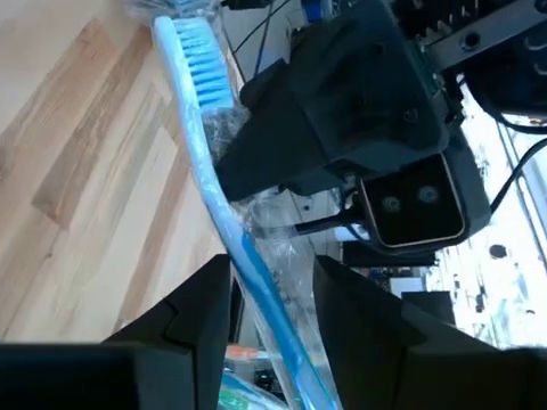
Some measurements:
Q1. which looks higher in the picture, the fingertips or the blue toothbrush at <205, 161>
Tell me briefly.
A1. The blue toothbrush at <205, 161> is higher in the picture.

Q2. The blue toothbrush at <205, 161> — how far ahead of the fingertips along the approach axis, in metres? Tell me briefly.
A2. 0.007 meters ahead.

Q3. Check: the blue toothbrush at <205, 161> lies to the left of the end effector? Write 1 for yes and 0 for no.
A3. 1

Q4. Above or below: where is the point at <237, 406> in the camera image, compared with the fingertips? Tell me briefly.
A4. The point at <237, 406> appears below the fingertips in the camera image.

